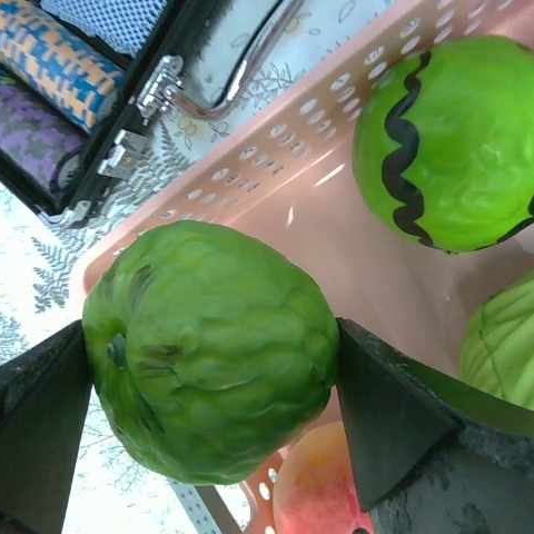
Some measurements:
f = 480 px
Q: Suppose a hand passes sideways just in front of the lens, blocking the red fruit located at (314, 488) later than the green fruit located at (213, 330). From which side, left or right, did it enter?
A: left
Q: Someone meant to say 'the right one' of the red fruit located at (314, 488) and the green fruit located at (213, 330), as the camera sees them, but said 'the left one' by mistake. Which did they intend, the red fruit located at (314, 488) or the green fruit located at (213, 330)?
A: the red fruit
